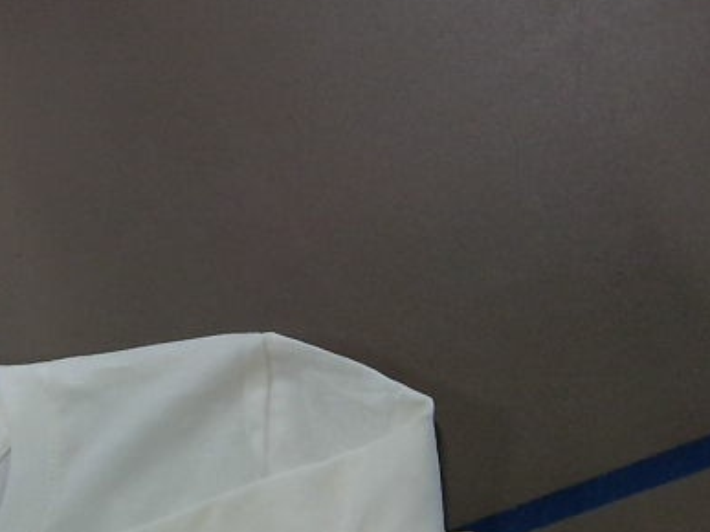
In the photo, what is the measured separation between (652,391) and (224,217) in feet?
0.602

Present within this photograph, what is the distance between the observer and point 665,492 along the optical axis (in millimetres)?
307

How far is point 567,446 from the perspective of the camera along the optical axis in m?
0.318

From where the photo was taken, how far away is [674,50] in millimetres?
332

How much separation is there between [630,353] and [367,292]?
0.100 m

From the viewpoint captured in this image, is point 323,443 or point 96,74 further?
point 96,74

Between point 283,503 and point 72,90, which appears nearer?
point 283,503

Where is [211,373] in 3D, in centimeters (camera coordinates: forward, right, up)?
(35.5, -6.0, -4.5)

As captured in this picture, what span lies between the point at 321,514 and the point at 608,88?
0.198 metres

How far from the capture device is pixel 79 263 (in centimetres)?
38.3

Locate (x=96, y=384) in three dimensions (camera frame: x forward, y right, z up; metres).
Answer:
(0.367, -0.114, -0.052)

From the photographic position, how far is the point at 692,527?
303 mm

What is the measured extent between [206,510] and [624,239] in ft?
0.638

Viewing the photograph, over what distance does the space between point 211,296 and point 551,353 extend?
0.464ft

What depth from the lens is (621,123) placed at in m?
0.333

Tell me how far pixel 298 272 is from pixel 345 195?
3.8 centimetres

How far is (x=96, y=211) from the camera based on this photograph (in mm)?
385

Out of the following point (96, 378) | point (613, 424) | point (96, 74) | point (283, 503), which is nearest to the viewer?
point (613, 424)

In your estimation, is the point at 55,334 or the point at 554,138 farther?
the point at 55,334

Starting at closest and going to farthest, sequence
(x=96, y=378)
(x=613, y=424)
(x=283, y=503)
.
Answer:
(x=613, y=424), (x=283, y=503), (x=96, y=378)

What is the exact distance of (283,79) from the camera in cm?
37.3

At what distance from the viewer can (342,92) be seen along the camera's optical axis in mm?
364

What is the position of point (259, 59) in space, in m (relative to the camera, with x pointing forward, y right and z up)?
(0.377, -0.043, 0.093)
